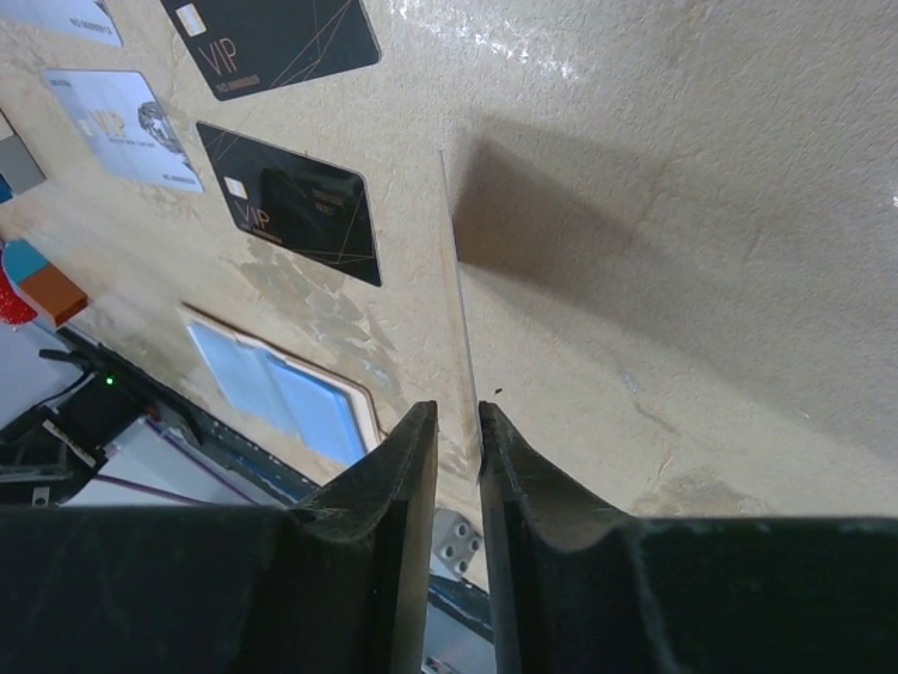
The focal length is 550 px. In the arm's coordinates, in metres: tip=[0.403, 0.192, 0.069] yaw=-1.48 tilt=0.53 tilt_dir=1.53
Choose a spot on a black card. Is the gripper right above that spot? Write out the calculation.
Black card: at (250, 45)
Where the gripper would land: (542, 293)
Offset right in the picture ≈ -0.107 m
Offset up in the picture ≈ 0.060 m
Picture right, in the arm's axes = (cos(yaw), sin(yaw)) = (cos(-1.48), sin(-1.48)) = (0.091, -0.996)
Picture up, in the arm's axes = (-sin(yaw), cos(yaw)) = (0.996, 0.091)
Move = offset right × picture right + offset up × picture up = -0.107 × (0.091, -0.996) + 0.060 × (0.996, 0.091) = (0.050, 0.112) m
Goal = tip + move = (0.403, 0.192) + (0.050, 0.112) = (0.453, 0.304) m
Length of the move = √(0.050² + 0.112²) = 0.123 m
Lined up (within 0.02 m)? 0.123 ≥ 0.02, so no
